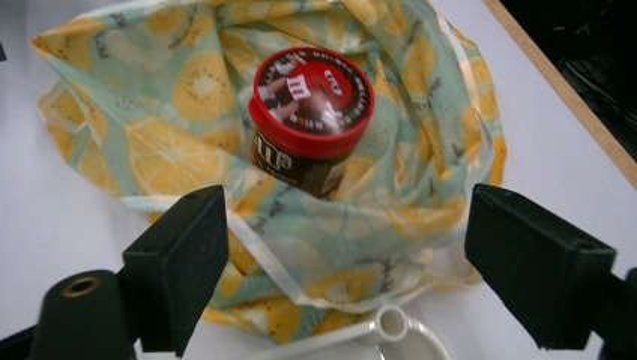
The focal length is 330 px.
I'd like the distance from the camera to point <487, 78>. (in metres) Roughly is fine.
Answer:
0.25 meters.
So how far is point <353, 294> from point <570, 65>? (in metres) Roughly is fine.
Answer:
1.89 meters.
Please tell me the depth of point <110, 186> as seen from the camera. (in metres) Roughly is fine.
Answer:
0.19 meters.
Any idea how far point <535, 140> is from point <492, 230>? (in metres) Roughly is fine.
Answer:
0.26 meters.
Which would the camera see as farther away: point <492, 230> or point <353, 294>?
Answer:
Point <353, 294>.
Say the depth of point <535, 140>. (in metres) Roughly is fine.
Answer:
0.29 meters.
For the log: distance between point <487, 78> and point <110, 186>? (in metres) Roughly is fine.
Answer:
0.27 meters.
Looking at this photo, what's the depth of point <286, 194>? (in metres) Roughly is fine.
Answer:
0.15 meters.
